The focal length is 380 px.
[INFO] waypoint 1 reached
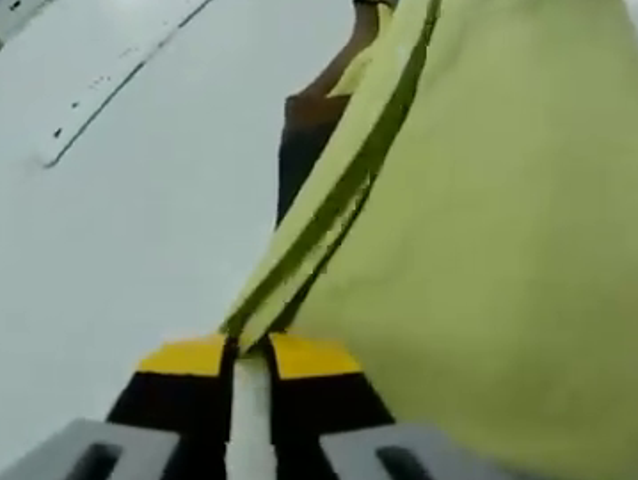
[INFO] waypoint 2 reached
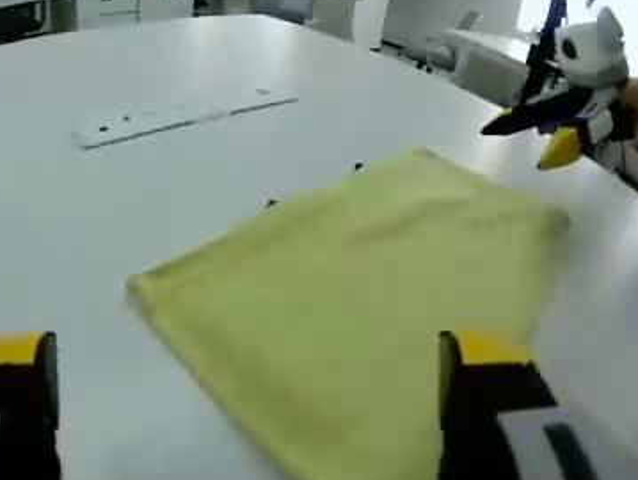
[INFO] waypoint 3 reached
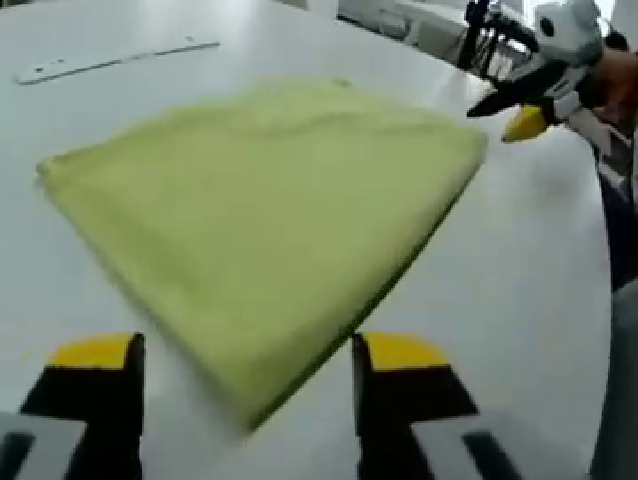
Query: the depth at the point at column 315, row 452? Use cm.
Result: 13.7 centimeters.
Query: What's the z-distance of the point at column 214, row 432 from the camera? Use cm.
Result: 13.3 centimeters.
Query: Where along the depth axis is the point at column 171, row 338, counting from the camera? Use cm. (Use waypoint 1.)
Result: 15.6 centimeters.
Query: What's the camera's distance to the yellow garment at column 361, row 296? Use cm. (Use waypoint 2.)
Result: 24.8 centimeters.
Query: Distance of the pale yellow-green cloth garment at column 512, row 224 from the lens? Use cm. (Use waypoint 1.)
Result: 14.7 centimeters.
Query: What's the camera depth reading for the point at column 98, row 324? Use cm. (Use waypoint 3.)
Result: 14.9 centimeters.
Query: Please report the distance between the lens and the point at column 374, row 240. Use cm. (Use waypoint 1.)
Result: 15.7 centimeters.
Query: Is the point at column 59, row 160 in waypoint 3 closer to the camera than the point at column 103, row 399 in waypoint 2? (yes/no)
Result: No.
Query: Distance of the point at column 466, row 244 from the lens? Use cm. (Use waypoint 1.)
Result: 14.8 centimeters.
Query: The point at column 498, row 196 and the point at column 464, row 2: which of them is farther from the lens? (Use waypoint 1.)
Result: The point at column 464, row 2.
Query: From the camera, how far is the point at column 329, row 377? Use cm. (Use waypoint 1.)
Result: 9.5 centimeters.
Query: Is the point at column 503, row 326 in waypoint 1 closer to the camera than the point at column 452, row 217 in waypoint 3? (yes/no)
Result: Yes.
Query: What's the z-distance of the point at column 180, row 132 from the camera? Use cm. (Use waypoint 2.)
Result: 37.1 centimeters.
